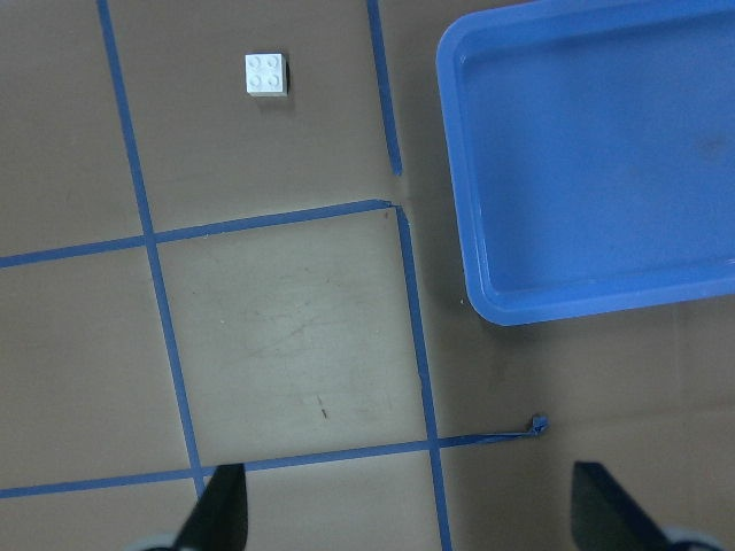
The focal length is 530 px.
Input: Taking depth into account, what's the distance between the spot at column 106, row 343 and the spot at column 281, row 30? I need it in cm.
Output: 34.6
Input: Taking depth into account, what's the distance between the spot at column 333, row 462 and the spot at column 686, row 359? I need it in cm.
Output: 35.5
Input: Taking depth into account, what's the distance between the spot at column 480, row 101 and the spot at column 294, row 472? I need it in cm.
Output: 40.1
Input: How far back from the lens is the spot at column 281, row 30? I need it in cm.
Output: 47.8
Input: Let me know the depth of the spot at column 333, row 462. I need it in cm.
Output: 53.5
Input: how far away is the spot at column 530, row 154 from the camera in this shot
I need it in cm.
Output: 48.0
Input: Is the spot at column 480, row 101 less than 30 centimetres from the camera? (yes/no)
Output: No
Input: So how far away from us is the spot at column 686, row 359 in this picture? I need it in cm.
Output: 50.3
